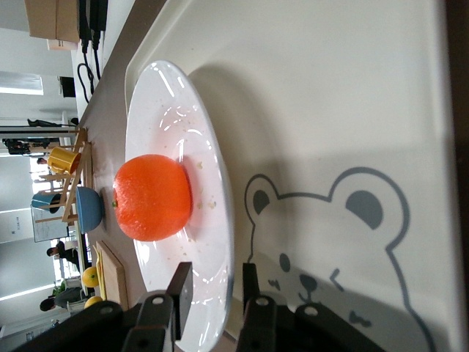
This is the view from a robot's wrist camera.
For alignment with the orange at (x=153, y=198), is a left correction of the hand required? yes
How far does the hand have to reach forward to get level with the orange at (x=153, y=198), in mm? 69
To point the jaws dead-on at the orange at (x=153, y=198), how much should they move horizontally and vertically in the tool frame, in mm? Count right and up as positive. (-55, 35)
